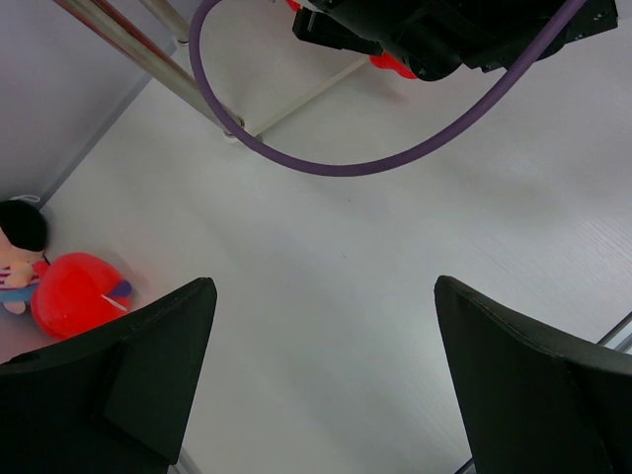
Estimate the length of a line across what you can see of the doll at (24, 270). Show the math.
True span ≈ 17.0 cm
Opposite edges: (24, 201), (24, 311)
Apparent span = 311 − 201 = 110 px
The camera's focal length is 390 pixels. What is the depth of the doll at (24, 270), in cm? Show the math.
Distance from the camera = focal length × true span ÷ apparent span = 390 × 17.0 ÷ 110 = 60.3 cm
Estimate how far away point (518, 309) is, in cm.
45.0
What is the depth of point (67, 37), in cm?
51.6
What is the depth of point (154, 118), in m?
0.608
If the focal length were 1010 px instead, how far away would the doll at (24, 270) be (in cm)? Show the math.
Distance from the camera = focal length × true span ÷ apparent span = 1010 × 17.0 ÷ 110 = 156.1 cm
